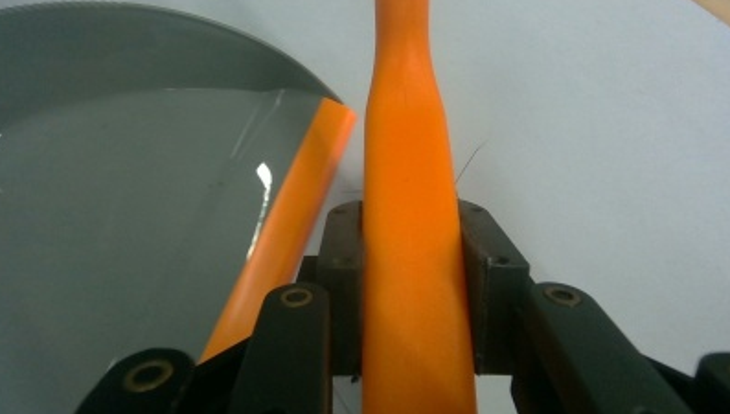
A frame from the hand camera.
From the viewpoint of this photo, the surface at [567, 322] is 6.3 cm away.
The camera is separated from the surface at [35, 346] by 13.3 cm.
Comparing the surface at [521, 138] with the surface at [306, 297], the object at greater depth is the surface at [521, 138].
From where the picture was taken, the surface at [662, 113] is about 20.1 cm away.
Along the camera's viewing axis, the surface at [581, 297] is 7.1 cm out.
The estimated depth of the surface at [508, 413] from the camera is 13.0 cm.
